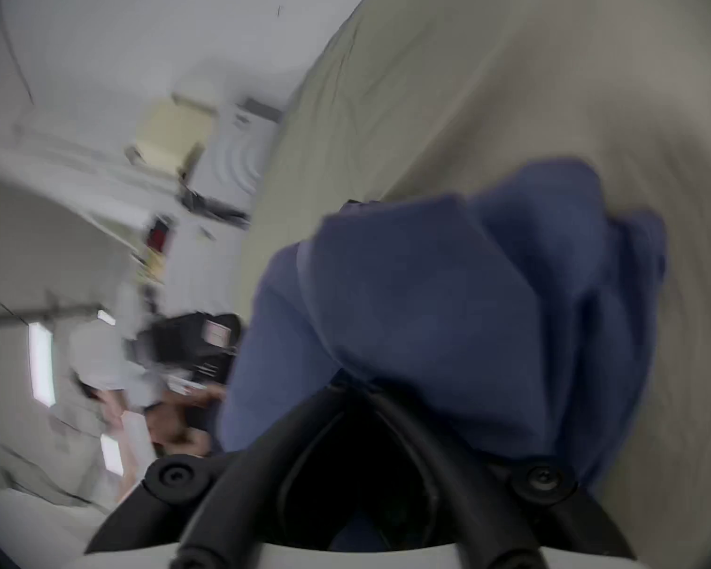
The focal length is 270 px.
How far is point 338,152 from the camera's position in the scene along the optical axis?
0.247m

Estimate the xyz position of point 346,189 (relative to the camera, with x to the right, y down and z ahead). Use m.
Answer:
(-0.008, -0.077, 0.208)

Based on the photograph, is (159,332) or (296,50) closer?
(159,332)

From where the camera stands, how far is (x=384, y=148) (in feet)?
0.515

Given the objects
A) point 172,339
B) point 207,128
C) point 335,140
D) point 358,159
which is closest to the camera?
point 358,159

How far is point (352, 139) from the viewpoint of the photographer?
21.5 cm

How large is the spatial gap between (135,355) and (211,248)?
1.043 m

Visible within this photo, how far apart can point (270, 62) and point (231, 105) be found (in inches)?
18.64

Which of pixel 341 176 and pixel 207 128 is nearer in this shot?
pixel 341 176

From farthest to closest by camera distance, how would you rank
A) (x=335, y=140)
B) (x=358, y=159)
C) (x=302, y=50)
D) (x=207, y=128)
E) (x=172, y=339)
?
(x=207, y=128), (x=302, y=50), (x=335, y=140), (x=172, y=339), (x=358, y=159)

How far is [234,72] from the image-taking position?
3.312 ft

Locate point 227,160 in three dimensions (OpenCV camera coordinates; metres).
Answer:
(-0.659, -0.614, 1.163)

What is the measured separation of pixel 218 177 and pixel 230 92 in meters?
0.581

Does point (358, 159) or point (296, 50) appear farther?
point (296, 50)

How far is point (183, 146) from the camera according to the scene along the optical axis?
1252 millimetres

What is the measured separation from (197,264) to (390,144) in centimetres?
119.6

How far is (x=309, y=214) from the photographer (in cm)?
31.5

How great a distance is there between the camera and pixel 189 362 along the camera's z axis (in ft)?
0.729

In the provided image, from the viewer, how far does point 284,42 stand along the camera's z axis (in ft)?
2.723

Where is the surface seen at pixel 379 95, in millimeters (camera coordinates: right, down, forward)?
(19, -151, 178)

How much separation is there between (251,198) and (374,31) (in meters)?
1.128

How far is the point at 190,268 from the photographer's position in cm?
107.3
